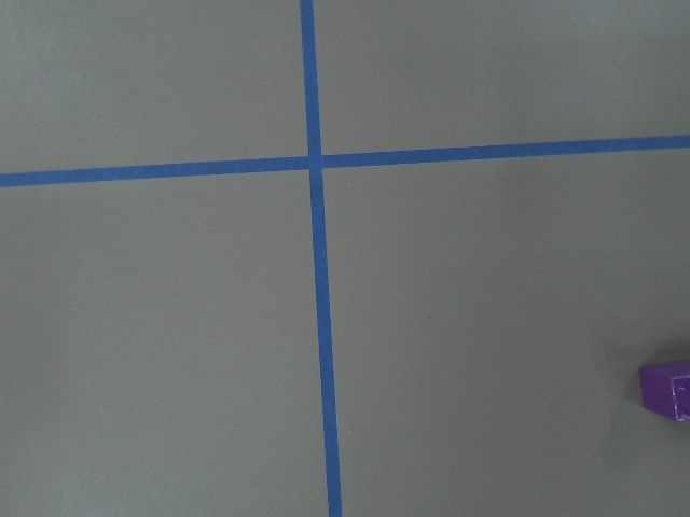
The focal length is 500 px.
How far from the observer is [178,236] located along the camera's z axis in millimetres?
370

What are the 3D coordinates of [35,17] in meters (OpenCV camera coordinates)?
(-0.232, -0.182, 0.371)

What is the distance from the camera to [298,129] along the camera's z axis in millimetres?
372

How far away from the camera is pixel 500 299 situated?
0.372 m

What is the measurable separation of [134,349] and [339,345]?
0.151 m

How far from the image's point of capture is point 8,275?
1.210ft

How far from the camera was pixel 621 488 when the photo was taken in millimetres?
371

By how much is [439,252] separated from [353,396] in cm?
12.4

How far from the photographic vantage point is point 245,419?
369 mm

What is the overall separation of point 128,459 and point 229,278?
152mm

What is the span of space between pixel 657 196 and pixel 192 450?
39.3 cm

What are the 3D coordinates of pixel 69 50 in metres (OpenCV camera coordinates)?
(-0.205, -0.157, 0.371)

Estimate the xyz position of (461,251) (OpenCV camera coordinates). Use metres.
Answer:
(0.086, -0.007, 0.372)

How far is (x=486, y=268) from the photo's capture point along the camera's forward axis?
37.2cm

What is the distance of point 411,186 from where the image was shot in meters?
0.372

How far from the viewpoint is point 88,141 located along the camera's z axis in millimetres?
371

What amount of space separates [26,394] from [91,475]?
0.076 metres

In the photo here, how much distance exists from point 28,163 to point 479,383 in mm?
371
